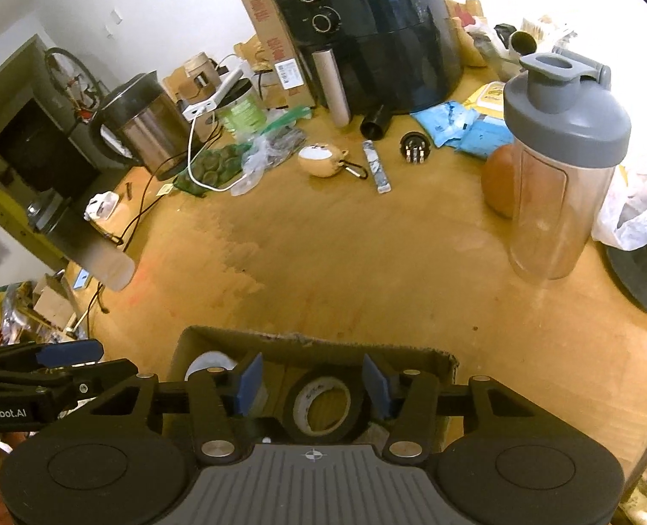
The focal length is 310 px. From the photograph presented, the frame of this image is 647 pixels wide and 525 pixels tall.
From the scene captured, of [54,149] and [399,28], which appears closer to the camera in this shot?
[399,28]

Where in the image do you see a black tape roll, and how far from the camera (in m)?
[323,407], 0.257 m

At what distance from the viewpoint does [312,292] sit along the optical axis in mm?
343

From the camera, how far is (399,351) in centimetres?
19.7

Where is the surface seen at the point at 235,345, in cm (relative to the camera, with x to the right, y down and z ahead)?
(-7.9, 7.4, 27.2)

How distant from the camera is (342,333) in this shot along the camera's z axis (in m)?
0.301

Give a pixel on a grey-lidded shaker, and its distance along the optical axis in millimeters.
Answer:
(564, 156), 134 millimeters

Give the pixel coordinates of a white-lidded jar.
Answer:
(212, 364)

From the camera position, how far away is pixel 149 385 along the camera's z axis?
0.253ft

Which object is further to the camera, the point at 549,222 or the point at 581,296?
the point at 581,296

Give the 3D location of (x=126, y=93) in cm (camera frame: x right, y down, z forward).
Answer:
(-42.9, -38.4, 53.8)

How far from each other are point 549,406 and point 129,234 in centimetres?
76.3

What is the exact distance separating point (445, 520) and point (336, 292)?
0.297 metres

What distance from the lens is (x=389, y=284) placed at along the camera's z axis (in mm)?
314

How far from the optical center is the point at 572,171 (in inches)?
5.59

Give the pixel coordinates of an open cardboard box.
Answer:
(317, 341)

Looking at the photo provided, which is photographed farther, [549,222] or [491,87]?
[491,87]

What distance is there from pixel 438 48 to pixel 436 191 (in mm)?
263

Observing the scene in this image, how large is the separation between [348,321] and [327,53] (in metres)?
0.364

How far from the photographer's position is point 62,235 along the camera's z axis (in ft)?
1.266

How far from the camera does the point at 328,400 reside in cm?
25.9
